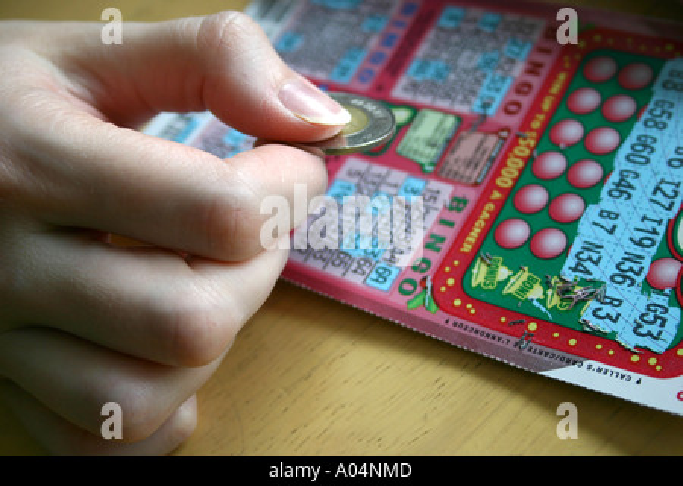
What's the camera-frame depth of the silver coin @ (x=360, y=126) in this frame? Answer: approx. 22.8 cm
